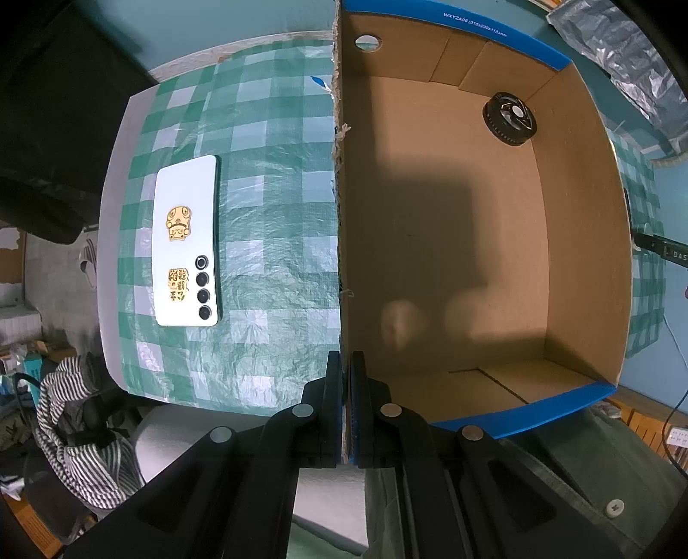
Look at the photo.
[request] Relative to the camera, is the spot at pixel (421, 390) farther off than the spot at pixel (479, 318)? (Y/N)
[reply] N
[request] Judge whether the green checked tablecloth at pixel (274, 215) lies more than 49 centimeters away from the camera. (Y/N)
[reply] N
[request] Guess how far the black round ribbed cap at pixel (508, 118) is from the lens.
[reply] 18.1 centimeters
